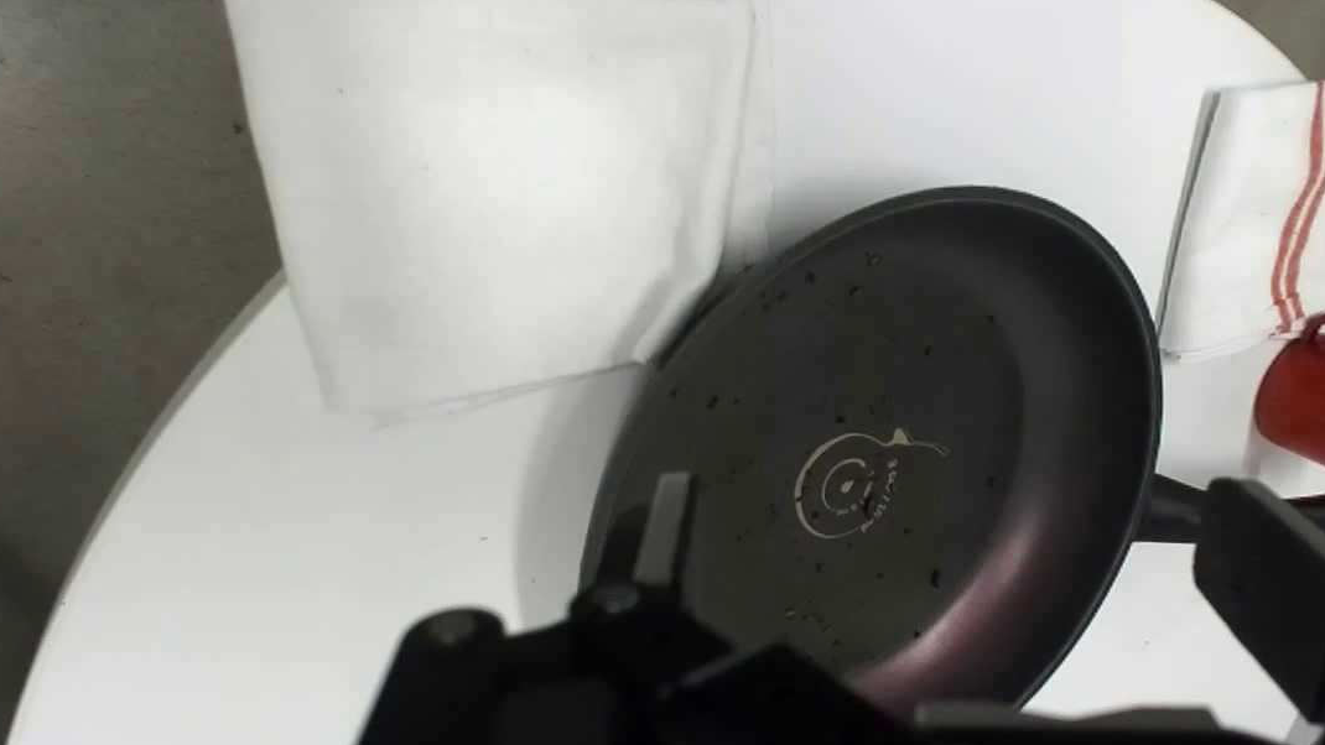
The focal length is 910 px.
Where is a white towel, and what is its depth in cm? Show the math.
Pixel: (1284, 245)
Edges: (1271, 337), (1306, 83)
Apparent span = √((1306 − 1271)² + (337 − 83)²) = 256 px
Actual span ≈ 14.5 cm
Distance = focal length × actual span / apparent span = 910 × 14.5 / 256 = 51.5 cm
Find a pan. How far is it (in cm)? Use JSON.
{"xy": [899, 406], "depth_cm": 44.3}
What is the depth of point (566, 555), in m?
0.394
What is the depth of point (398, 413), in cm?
33.9
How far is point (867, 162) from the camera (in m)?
0.390
